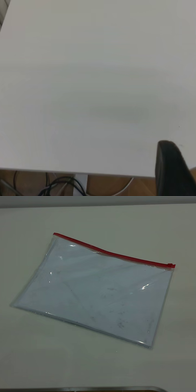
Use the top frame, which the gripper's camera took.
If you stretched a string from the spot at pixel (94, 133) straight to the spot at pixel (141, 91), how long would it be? 5.3 inches.
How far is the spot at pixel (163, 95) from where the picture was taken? 20.5 inches.
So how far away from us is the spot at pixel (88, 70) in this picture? 22.1 inches.
